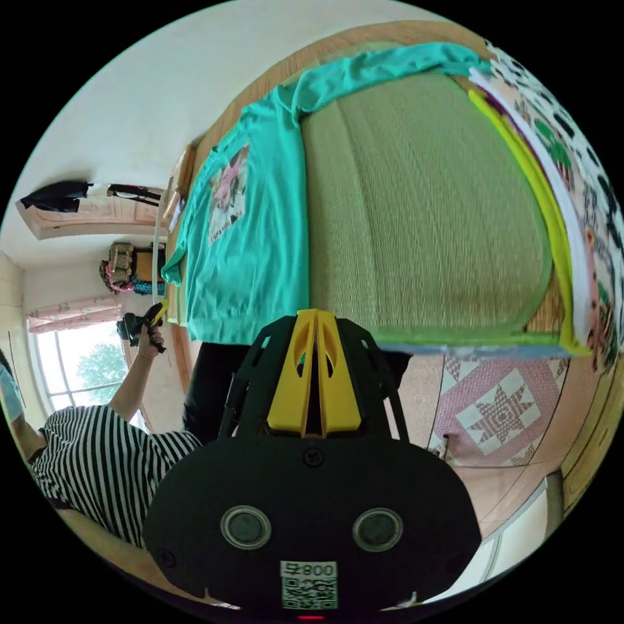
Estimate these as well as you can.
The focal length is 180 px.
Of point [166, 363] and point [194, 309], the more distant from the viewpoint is point [166, 363].
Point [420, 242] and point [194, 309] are 0.66 m apart.
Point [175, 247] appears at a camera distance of 0.82 m.
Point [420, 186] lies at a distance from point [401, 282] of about 0.12 m.
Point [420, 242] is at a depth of 0.17 m.
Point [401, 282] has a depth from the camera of 0.19 m.
